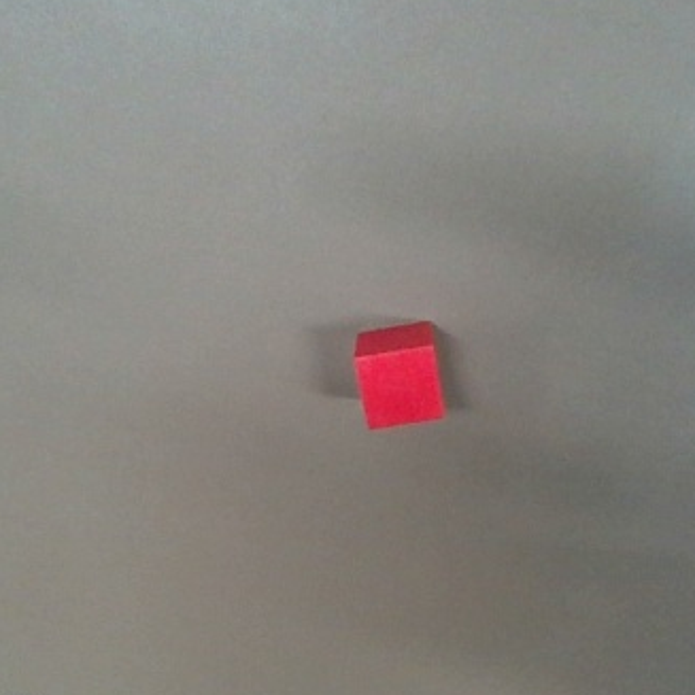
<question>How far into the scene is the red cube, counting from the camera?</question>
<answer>34.7 cm.</answer>
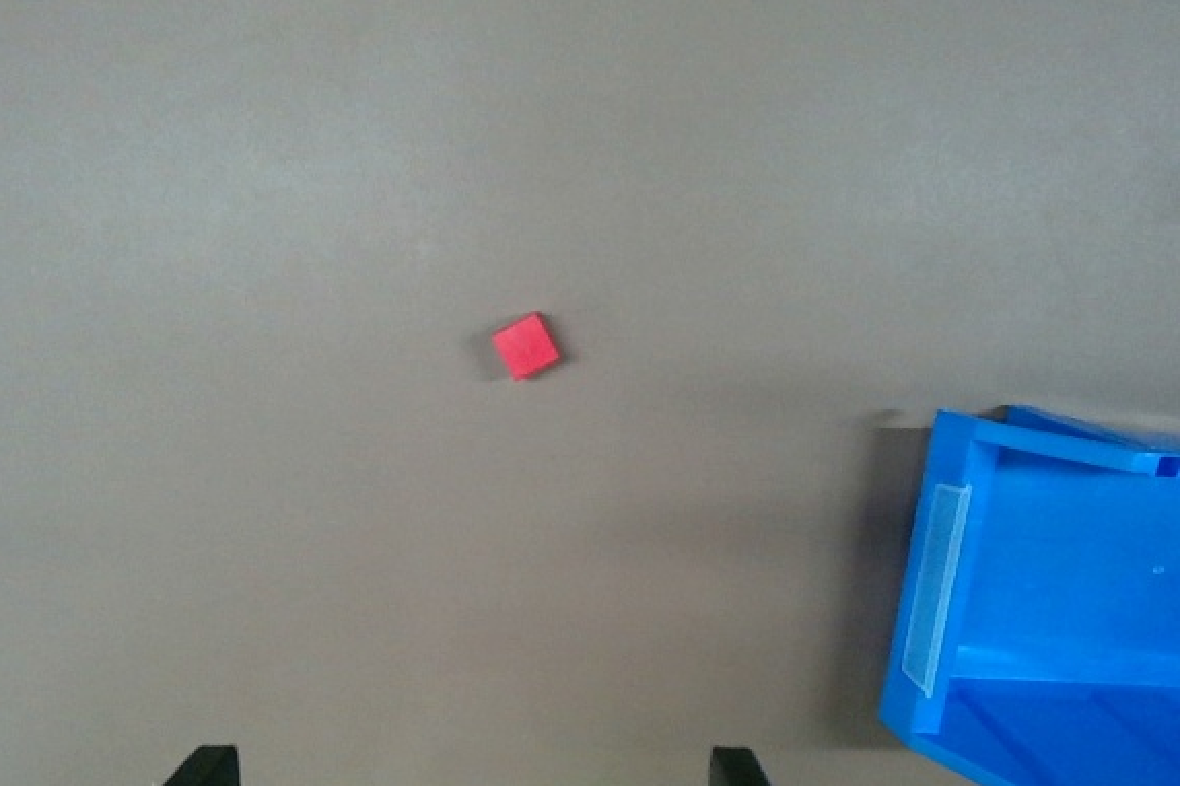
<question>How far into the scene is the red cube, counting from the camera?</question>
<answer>54.6 cm.</answer>
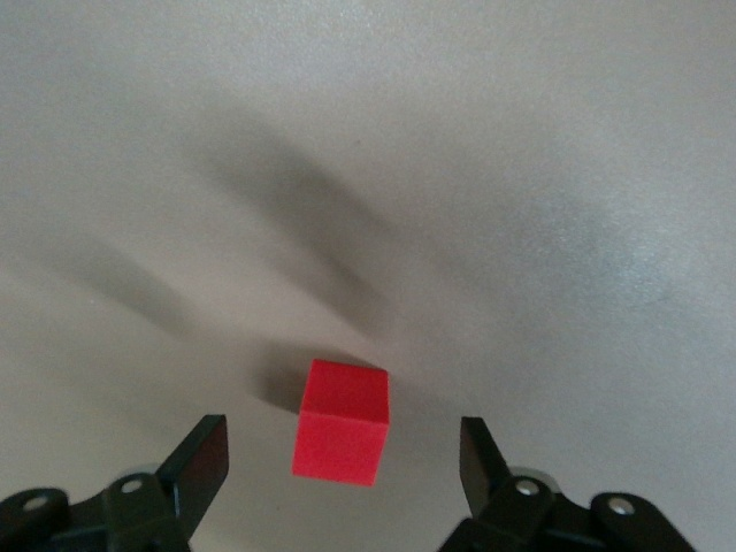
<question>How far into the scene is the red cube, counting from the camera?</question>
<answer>16.3 cm.</answer>
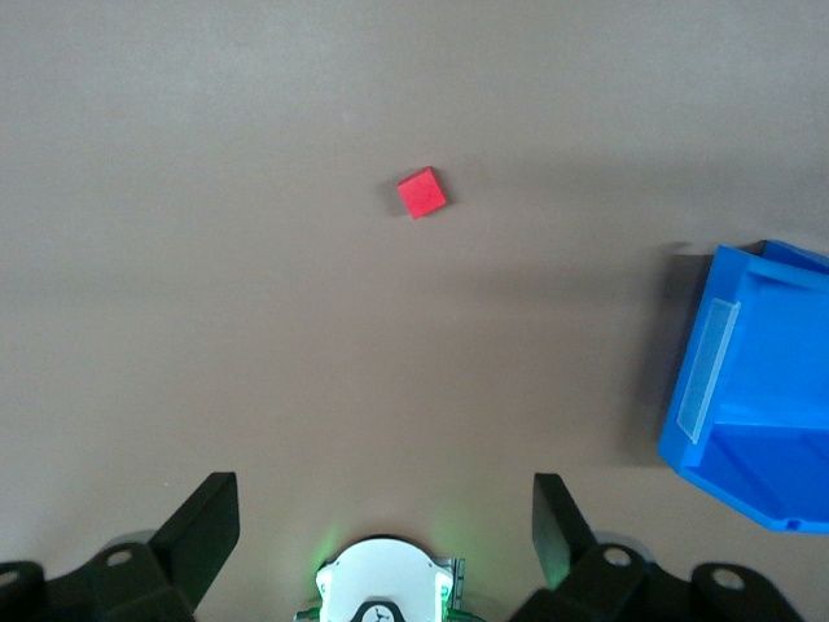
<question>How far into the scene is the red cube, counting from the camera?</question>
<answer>46.3 cm.</answer>
